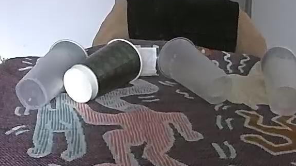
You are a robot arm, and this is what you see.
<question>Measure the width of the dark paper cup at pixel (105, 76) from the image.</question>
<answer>2.8 inches</answer>
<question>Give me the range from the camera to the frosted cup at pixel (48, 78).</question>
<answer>19.6 inches</answer>
